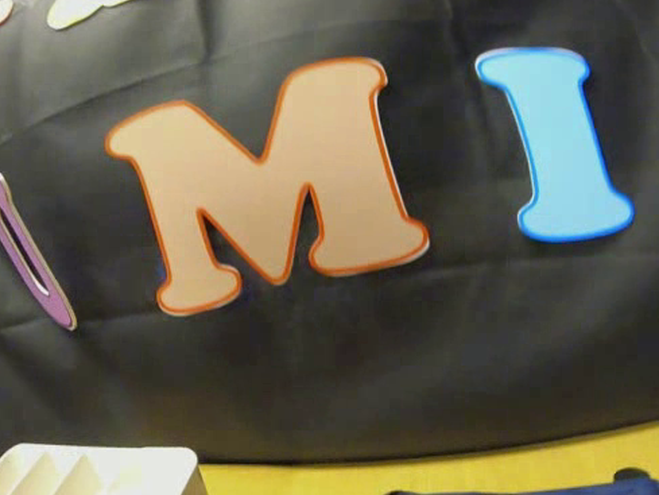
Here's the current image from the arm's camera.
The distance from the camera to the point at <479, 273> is 0.48 m.
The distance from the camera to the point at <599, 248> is 0.45 m.
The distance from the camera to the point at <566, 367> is 0.47 m.
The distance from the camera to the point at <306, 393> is 0.53 m.
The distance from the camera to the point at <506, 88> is 0.46 m.
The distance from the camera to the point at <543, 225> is 0.46 m.
